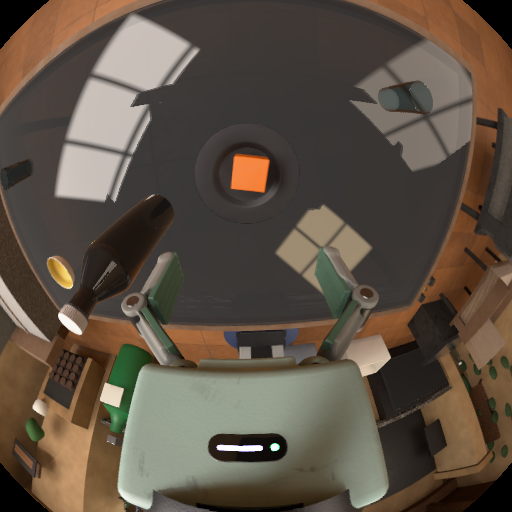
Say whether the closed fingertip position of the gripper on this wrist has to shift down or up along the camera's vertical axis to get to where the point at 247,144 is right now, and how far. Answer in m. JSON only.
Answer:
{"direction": "up", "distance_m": 0.215}

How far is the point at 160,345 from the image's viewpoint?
0.070 meters

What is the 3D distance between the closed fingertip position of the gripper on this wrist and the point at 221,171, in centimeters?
29.4

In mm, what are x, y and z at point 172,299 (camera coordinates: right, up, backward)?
(-53, -28, -117)

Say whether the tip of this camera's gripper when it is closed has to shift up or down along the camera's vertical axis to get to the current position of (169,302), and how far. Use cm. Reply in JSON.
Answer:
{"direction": "down", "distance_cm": 2.3}

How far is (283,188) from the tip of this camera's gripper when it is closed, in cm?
29.0

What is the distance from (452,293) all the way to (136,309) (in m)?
2.696

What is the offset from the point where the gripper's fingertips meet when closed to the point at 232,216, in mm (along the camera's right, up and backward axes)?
(-45, 89, -278)

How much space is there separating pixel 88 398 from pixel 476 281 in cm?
483.3

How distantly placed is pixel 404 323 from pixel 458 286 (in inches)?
32.78

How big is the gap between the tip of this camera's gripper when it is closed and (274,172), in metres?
0.293

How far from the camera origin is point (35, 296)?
2.578 feet

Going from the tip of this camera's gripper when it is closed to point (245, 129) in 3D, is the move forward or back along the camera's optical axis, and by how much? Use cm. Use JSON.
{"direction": "forward", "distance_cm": 17.6}

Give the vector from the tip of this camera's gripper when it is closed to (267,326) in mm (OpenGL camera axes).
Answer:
(46, -244, -534)

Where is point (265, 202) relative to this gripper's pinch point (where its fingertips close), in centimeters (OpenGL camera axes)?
(2.5, 11.5, -26.3)

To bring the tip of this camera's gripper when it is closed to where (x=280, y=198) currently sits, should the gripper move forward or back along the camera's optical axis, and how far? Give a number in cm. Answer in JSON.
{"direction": "forward", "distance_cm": 25.8}

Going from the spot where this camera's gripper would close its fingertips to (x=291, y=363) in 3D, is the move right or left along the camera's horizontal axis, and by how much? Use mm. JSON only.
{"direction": "right", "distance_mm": 16}

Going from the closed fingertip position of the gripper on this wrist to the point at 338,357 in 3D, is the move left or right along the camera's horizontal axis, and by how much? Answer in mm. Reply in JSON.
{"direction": "right", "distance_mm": 40}

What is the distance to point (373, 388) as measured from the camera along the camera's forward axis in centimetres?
161.8

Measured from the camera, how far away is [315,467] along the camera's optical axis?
0.084ft
